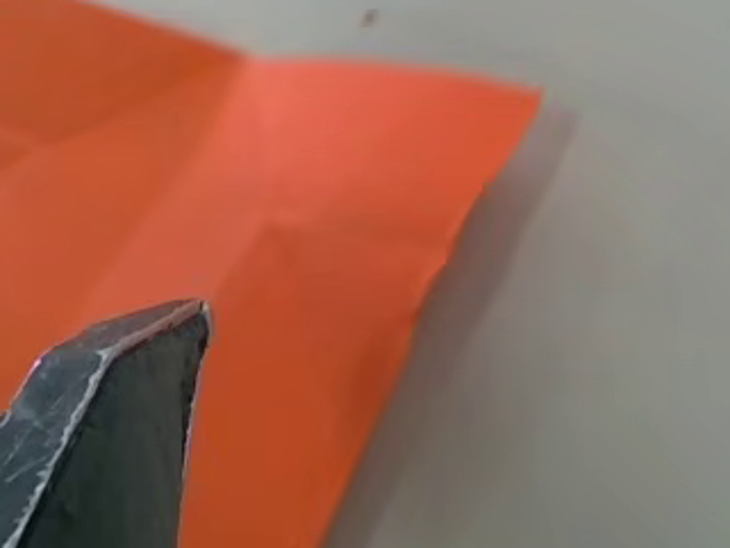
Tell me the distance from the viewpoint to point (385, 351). The camera is 15.7 centimetres from point (385, 351).
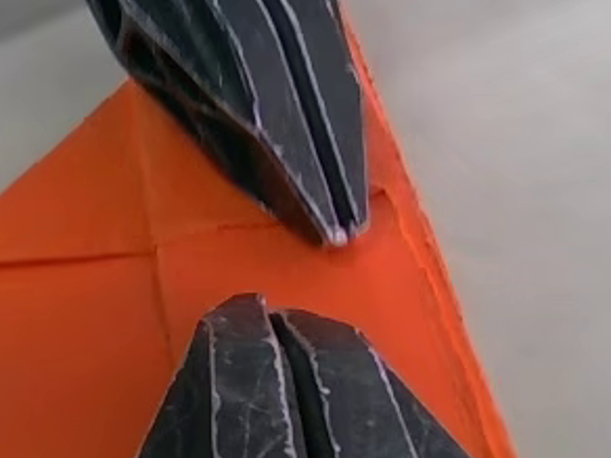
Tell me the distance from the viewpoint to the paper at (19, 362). The camera is 10.7 centimetres from the paper at (19, 362).
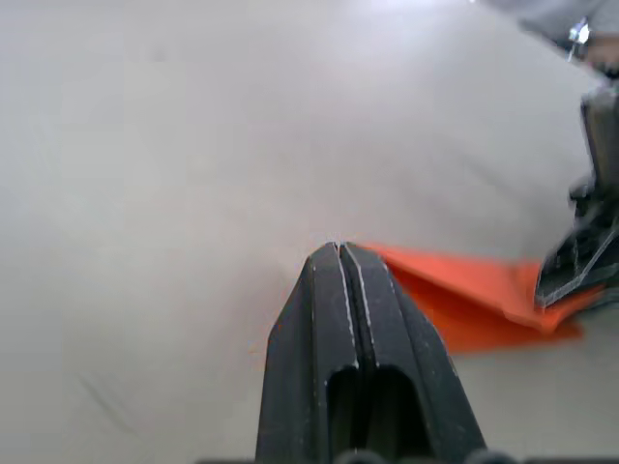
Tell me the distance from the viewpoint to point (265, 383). The camera is 6.0 centimetres from point (265, 383).
